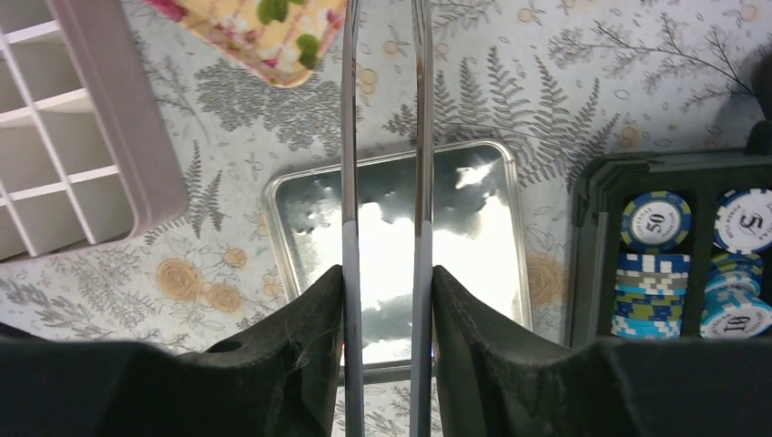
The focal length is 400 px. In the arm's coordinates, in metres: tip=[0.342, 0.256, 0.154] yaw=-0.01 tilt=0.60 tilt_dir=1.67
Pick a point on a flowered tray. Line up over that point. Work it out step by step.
Flowered tray: pixel (274, 34)
Where the gripper would land: (405, 192)
Error right in the image ≈ -0.087 m
Error up in the image ≈ 0.109 m
Image right, in the arm's axes = (cos(yaw), sin(yaw)) = (cos(-0.01), sin(-0.01)) = (1.000, -0.010)
Image up, in the arm's axes = (-sin(yaw), cos(yaw)) = (0.010, 1.000)
Move = error right × image right + error up × image up = -0.087 × (1.000, -0.010) + 0.109 × (0.010, 1.000) = (-0.086, 0.110) m
Goal = tip + move = (0.342, 0.256) + (-0.086, 0.110) = (0.256, 0.366) m
Distance to move = √((-0.086)² + 0.110²) = 0.140 m
Lined up to begin with (within 0.02 m)? 0.140 ≥ 0.02, so no
